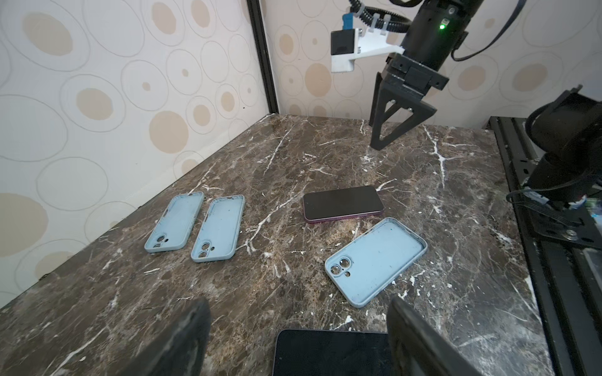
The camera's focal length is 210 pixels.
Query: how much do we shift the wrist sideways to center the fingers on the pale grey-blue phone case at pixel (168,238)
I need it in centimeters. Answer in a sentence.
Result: With respect to the gripper tips, the lateral displacement of the pale grey-blue phone case at pixel (168,238) is 24.8 cm left.
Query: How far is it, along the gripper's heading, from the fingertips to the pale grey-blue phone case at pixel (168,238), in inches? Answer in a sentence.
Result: The along-axis distance from the fingertips to the pale grey-blue phone case at pixel (168,238) works out to 10.5 in.
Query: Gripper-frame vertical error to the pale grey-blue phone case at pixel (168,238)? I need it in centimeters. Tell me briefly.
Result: Shift 17.7 cm down.
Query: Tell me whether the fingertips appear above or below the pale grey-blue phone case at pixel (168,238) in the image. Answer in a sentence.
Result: The fingertips appear below the pale grey-blue phone case at pixel (168,238) in the image.
